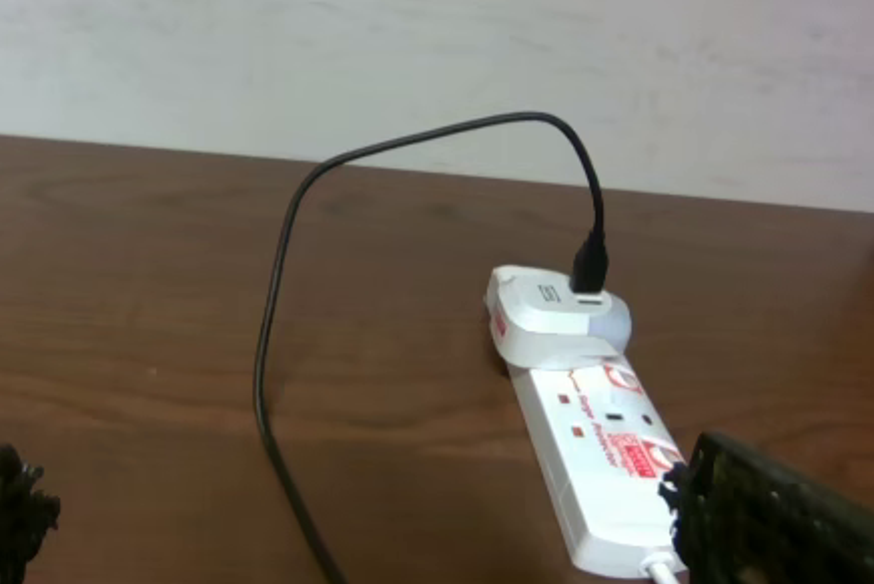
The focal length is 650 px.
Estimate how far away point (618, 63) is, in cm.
57.7
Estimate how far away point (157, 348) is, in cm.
37.2
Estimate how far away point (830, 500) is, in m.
0.072
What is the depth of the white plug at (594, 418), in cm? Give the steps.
Actual span ≈ 15.6 cm
Edge pixels: (541, 271), (648, 569)
Span in pixels = √((648 − 541)² + (569 − 271)²) = 317 px
Depth = focal length × actual span / span in pixels = 650 × 15.6 / 317 = 32.0 cm
